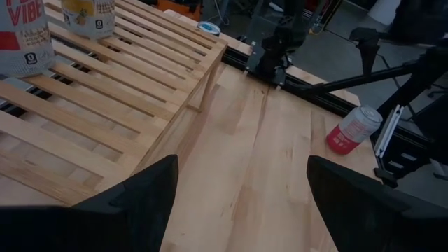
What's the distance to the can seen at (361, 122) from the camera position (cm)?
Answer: Relative to the camera, the can seen at (361, 122) sits at a depth of 48.7 centimetres.
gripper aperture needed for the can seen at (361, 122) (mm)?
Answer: The can seen at (361, 122) has a width of 64 millimetres.
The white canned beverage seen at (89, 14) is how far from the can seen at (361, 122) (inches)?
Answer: In the real scene, the can seen at (361, 122) and the white canned beverage seen at (89, 14) are separated by 20.4 inches, point to point.
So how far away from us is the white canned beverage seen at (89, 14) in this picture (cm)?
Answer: The white canned beverage seen at (89, 14) lies at roughly 25.3 centimetres from the camera.
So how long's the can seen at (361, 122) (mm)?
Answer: Judging from the image, the can seen at (361, 122) is about 129 millimetres long.
